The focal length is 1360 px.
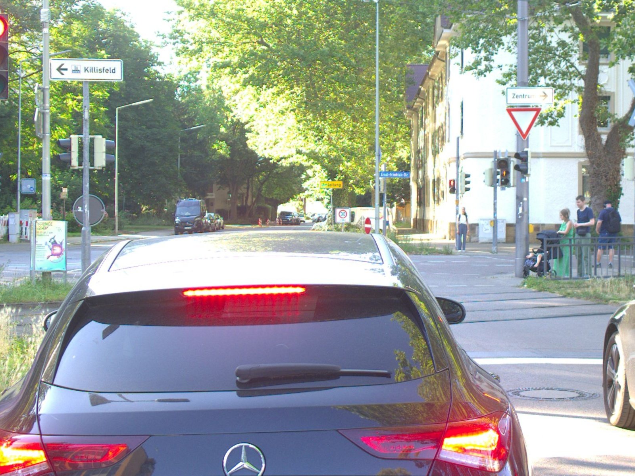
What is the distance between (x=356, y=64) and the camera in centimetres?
6365

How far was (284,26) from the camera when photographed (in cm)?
6359

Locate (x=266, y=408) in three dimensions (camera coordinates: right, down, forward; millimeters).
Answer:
(-141, 466, 3737)

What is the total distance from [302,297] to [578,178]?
55289 mm

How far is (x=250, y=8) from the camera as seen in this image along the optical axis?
61116 mm

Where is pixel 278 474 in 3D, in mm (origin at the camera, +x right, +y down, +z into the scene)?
(-102, 617, 3576)

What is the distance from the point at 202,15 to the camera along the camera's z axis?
64725mm

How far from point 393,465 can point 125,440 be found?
0.73 m

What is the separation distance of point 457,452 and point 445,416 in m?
0.13

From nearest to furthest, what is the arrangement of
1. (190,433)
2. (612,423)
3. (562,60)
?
(190,433) < (612,423) < (562,60)

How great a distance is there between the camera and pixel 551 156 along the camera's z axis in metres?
58.4

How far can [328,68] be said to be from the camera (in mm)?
62642

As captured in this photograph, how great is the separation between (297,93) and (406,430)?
68.1m

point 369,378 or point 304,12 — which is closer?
point 369,378

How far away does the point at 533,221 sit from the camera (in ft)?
192

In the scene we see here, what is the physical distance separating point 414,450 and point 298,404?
35 centimetres

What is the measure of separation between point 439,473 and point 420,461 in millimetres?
144

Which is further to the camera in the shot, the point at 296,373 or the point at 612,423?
the point at 612,423

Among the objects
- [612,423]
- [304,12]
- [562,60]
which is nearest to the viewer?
[612,423]

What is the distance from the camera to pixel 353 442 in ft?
11.9

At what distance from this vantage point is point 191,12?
6613 centimetres

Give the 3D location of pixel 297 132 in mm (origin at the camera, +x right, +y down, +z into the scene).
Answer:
(-1064, -5710, 73795)

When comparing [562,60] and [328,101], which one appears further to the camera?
[328,101]
